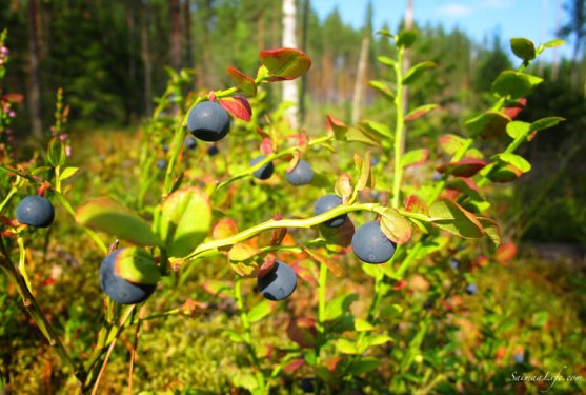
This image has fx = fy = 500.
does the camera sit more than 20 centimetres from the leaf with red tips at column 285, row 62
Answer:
No
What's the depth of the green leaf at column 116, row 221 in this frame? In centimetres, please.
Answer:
6.3 centimetres
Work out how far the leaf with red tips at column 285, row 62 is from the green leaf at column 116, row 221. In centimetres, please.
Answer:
4.0 centimetres
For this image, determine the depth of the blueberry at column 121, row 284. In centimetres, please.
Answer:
7.2 centimetres
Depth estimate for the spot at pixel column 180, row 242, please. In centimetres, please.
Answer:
7.3 centimetres
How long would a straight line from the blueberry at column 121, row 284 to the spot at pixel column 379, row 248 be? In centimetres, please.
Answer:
4.0 centimetres
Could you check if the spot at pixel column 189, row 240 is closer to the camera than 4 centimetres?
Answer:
No
